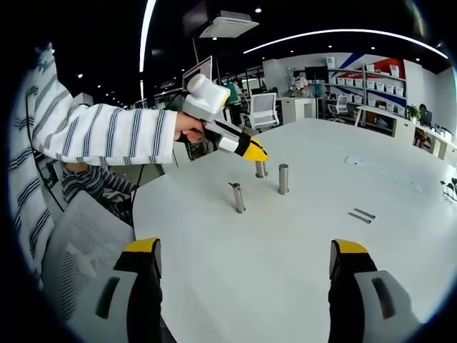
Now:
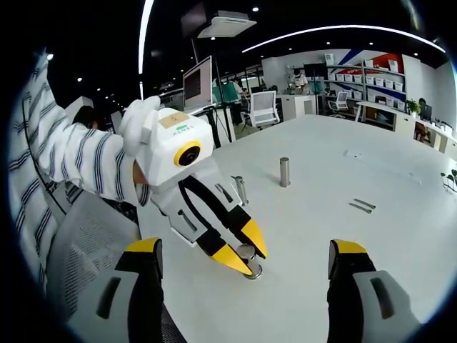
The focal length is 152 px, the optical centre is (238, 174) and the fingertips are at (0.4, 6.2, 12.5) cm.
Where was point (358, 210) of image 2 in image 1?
[357, 220]
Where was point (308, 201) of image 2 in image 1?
[306, 210]
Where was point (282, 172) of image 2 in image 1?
[281, 179]
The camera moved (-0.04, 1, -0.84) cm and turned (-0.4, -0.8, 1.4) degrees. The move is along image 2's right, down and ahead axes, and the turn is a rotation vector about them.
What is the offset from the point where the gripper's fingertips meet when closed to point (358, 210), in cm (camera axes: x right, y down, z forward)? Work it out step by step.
In image 1: (357, 220)
Lens distortion: too large to triangulate
Depth by eye ≈ 21.5 cm
Right of the camera ≈ 22.7 cm
Down from the camera ≈ 6.7 cm
From the fingertips = (right, down, depth) - fingertips = (22.7, 6.7, 21.5) - (0.4, 6.2, 12.5) = (22.3, 0.5, 9.0) cm
Is that point where the fingertips would close? no
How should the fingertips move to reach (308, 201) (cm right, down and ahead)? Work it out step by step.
In image 1: (306, 210)
Lens distortion: small
With the camera's turn undone = (306, 210) rotated by (0.4, 0.8, -1.4) degrees = (309, 207)
Shift in y = 207 - 201 = 6 px, too small to triangulate
Depth by eye ≈ 27.2 cm
Right of the camera ≈ 13.6 cm
Down from the camera ≈ 5.3 cm
From the fingertips = (right, down, depth) - fingertips = (13.6, 5.3, 27.2) - (0.4, 6.2, 12.5) = (13.2, -0.9, 14.7) cm
Is that point where the fingertips would close? no
